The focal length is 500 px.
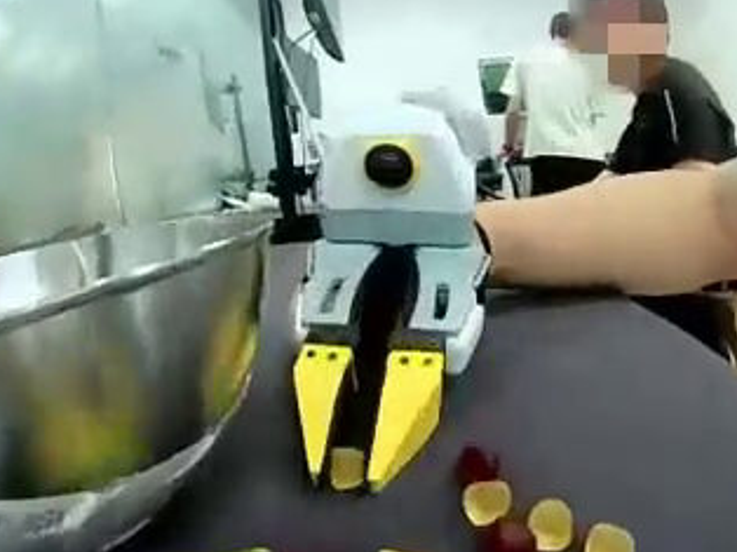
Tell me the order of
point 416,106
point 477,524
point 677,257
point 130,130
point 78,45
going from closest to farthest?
point 477,524 → point 416,106 → point 677,257 → point 78,45 → point 130,130

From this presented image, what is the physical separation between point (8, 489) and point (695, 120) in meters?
1.07

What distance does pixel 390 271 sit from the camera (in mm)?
265

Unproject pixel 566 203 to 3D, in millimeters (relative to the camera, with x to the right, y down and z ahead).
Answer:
(145, -57, 342)

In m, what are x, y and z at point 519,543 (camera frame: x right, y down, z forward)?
(0.043, 0.069, 0.115)

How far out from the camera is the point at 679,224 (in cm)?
32.3

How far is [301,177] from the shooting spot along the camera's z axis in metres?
1.14

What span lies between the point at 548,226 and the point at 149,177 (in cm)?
114.6

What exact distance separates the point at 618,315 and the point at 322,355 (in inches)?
9.12

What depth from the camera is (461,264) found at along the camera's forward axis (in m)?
0.24

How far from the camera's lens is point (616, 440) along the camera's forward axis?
0.18m

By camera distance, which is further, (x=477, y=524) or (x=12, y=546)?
(x=477, y=524)

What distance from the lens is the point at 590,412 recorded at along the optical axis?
0.665 feet

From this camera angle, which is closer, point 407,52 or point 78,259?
point 78,259

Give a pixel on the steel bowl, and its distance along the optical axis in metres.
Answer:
[8,405], 0.068 metres

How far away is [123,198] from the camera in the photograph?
1.06 m

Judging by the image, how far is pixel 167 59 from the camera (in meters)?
1.33

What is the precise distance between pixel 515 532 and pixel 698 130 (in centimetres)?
95.9
